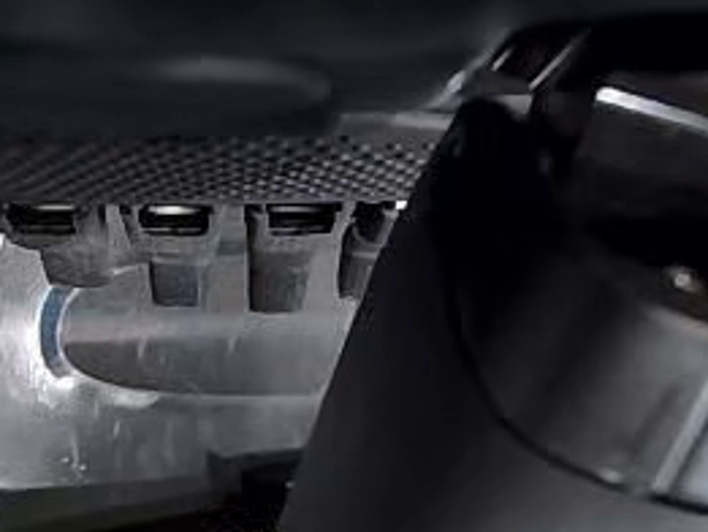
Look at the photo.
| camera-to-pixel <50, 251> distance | 4.9 inches |
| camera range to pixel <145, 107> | 2.5 inches |
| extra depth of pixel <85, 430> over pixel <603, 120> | 8.9 inches |
